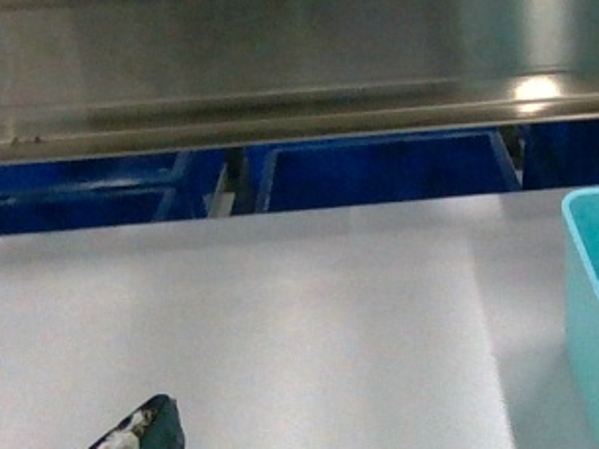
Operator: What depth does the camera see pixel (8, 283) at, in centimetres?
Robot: 55.7 centimetres.
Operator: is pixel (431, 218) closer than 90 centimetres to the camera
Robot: Yes.
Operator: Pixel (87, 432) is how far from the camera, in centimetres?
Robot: 44.5 centimetres.
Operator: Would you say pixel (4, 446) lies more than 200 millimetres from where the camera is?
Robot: Yes.
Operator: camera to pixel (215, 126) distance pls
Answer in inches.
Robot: 19.9 inches.
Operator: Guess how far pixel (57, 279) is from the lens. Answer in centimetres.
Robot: 55.3 centimetres.
